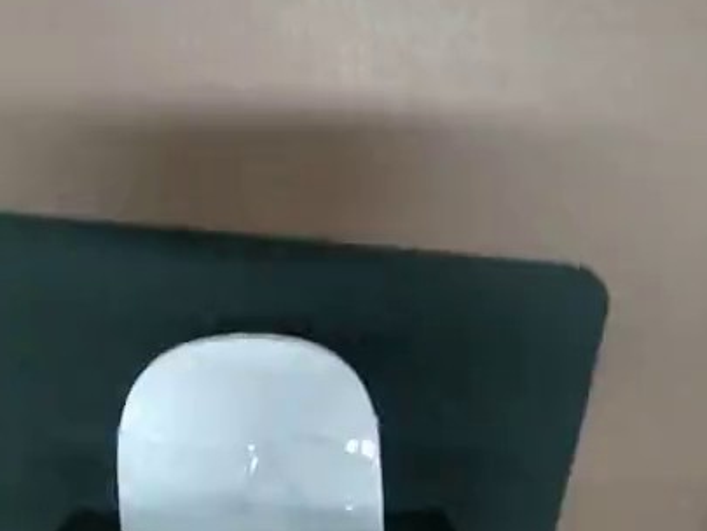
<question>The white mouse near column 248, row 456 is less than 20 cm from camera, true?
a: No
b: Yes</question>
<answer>b</answer>
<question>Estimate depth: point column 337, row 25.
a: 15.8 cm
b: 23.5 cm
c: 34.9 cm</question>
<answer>a</answer>
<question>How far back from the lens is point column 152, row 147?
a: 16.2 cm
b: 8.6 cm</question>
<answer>a</answer>
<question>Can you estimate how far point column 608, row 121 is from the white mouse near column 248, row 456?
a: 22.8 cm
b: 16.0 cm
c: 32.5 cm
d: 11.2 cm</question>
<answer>d</answer>
